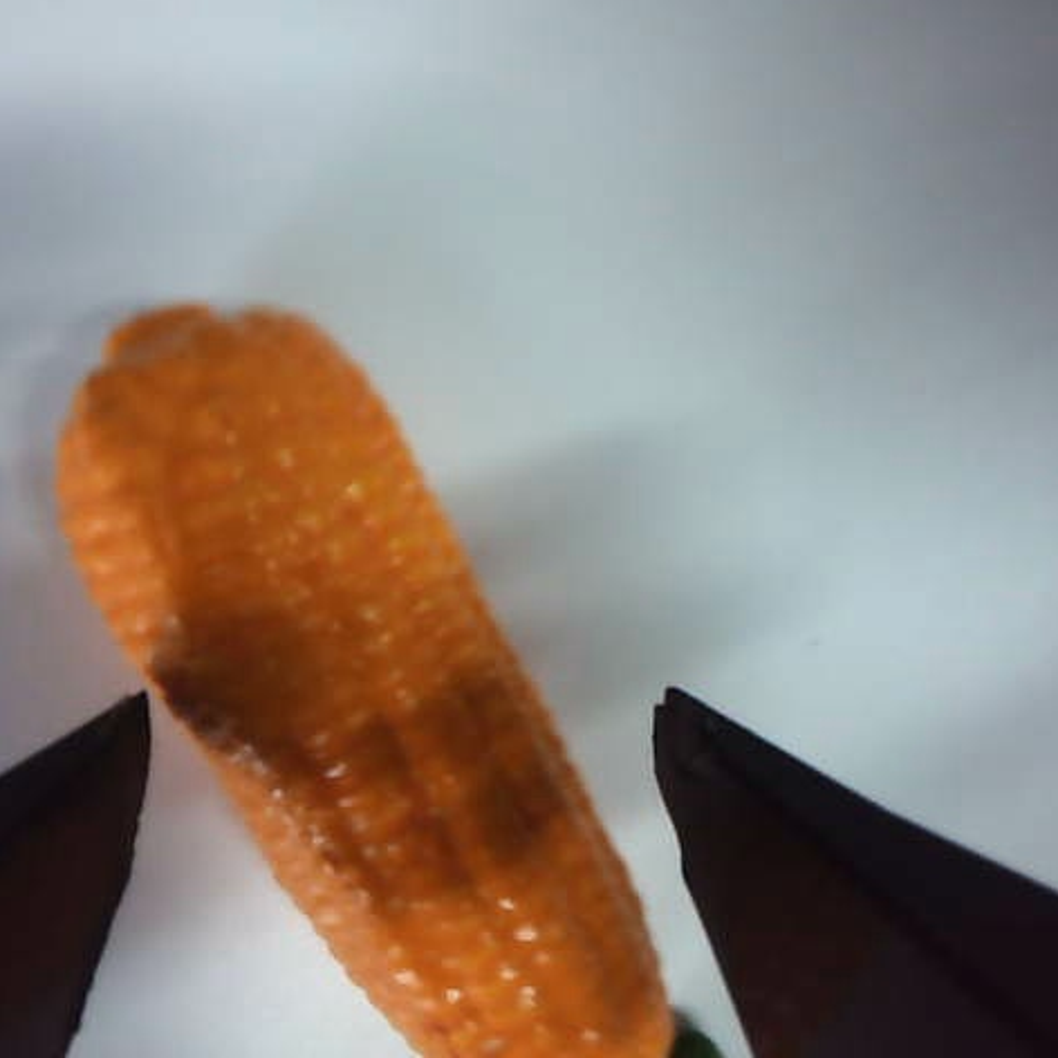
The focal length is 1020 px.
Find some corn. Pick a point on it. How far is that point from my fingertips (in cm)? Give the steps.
Where the fingertips would meet: pixel (404, 727), depth ≈ 13.3 cm
Corn: pixel (346, 702), depth ≈ 13.2 cm
Forward = object depth - fingertip depth = 13.2 - 13.3 = -0.1 cm
Right of the fingertips ≈ -0.8 cm
Down from the fingertips ≈ -0.3 cm
Total distance = √(forward² + right² + down²) = √((-0.1)² + (-0.8)² + (-0.3)²) = 0.9 cm
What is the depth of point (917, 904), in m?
0.081
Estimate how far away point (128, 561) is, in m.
0.134
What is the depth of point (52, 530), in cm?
17.3
